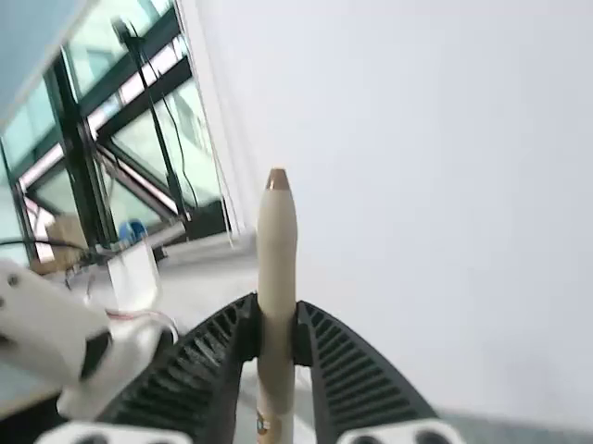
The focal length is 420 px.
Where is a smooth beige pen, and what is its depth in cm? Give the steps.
Pixel: (276, 231)
Endpoints: (258, 305), (296, 305)
Size in the image = 296 - 258 = 38 px
Real size ≈ 1.1 cm
Distance from the camera = focal length · real size / size in the image = 420 · 1.1 / 38 = 12.2 cm
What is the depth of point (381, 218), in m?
0.533
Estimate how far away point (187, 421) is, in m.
0.078
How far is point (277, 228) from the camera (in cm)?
11.5
